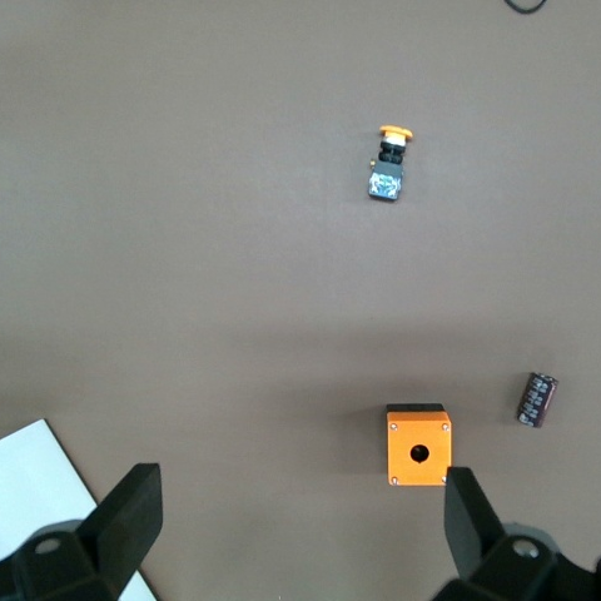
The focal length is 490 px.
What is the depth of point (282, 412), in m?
0.629
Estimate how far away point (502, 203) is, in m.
0.578
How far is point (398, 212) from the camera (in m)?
0.588
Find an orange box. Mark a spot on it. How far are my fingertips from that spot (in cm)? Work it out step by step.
Where the fingertips would meet: pixel (308, 478), depth ~ 16.4 cm
Orange box: pixel (418, 428), depth ~ 55.9 cm
Ahead = object depth - fingertip depth = 55.9 - 16.4 = 39.5 cm
Right of the fingertips ~ 10.2 cm
Down from the fingertips ~ 8.6 cm
Distance = sqrt(ahead**2 + right**2 + down**2) = sqrt(39.5**2 + 10.2**2 + 8.6**2) = 41.7 cm
